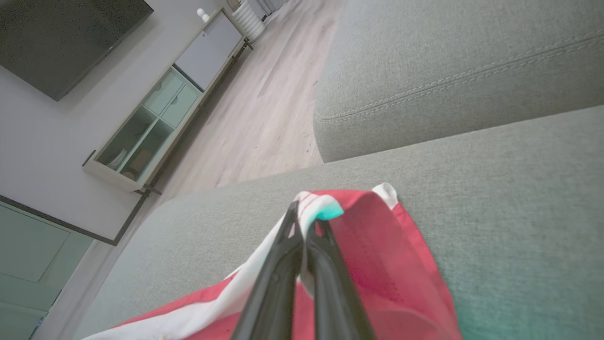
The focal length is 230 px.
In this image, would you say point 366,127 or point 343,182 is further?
point 366,127

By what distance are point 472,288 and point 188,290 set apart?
0.234 meters

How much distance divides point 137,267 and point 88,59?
7.226 feet

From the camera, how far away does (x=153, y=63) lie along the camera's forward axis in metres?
2.080

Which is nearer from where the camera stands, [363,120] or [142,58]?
[363,120]

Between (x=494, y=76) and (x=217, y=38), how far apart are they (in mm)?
2705

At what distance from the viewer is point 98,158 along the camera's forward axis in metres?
1.677

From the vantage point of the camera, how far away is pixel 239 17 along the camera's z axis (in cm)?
259.4

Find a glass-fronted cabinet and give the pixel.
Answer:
[141,132]

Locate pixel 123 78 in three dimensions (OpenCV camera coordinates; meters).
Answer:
(-1.503, -0.931, 1.898)

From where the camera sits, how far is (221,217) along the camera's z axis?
0.954ft

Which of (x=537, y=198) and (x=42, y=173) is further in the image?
(x=42, y=173)

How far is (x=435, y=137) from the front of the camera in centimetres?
26.3

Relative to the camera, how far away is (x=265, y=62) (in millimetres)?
1999

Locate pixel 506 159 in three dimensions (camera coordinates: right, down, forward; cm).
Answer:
(11.6, -1.7, 12.9)

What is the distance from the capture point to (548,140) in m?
0.122

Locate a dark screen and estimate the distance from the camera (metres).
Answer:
[61, 37], 1.562 metres

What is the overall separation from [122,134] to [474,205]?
2.292 metres

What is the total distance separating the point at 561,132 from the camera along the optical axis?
12.1cm
